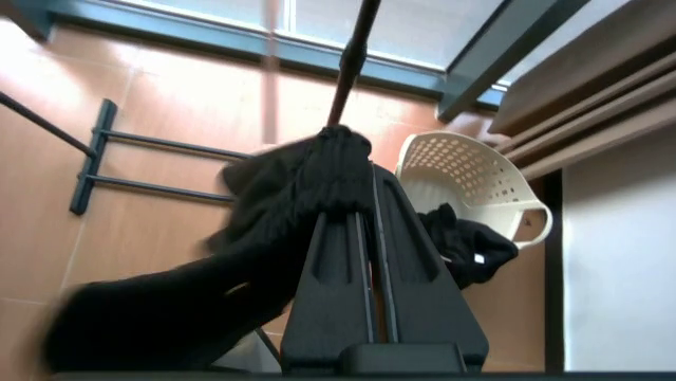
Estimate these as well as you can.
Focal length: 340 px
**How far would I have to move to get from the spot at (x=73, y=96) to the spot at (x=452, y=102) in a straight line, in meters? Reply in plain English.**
The estimated distance from the spot at (x=452, y=102) to the spot at (x=73, y=96) is 1.37 m.

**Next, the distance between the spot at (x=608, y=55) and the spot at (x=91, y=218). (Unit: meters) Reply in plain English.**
The spot at (x=608, y=55) and the spot at (x=91, y=218) are 1.59 m apart.

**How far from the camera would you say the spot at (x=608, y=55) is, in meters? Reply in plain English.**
The distance between the lens and the spot at (x=608, y=55) is 0.88 m.

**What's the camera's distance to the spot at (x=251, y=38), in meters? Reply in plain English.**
From the lens, the spot at (x=251, y=38) is about 1.31 m away.

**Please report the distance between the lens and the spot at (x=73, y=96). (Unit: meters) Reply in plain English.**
The estimated depth of the spot at (x=73, y=96) from the camera is 1.19 m.

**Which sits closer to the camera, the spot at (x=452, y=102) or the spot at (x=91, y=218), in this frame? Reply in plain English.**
Looking at the spot at (x=452, y=102) and the spot at (x=91, y=218), the camera sits closer to the spot at (x=91, y=218).

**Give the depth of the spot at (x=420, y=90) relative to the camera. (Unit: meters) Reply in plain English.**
The picture puts the spot at (x=420, y=90) at a depth of 1.40 m.

